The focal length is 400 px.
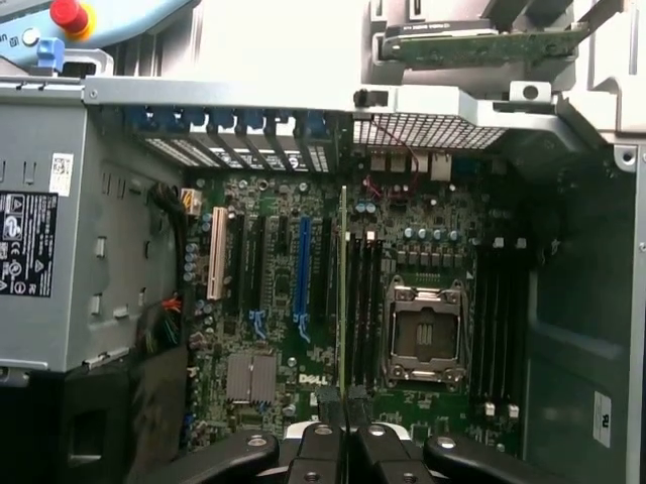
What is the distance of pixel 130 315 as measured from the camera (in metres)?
0.307

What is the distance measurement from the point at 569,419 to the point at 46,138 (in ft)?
1.316

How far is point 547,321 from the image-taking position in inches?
12.95

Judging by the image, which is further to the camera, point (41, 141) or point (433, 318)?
point (433, 318)

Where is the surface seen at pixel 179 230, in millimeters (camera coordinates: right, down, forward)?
(-135, -15, 374)

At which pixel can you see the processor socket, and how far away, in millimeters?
(425,333), 364 millimeters

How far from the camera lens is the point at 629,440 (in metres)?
0.215

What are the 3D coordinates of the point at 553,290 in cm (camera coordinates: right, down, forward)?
(19.0, 3.6, 32.3)

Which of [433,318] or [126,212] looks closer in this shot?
[126,212]

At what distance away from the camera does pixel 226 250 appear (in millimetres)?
381

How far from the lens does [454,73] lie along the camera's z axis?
38.9cm

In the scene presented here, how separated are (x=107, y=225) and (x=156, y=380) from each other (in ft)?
0.400

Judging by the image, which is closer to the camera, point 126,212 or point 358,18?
point 126,212

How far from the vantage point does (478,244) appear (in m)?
0.363

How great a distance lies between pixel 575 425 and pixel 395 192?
22.9cm

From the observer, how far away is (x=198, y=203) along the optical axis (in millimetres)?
373

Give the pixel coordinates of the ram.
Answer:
(343,292)

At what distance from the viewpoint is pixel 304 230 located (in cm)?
37.0

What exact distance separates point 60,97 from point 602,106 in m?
0.319
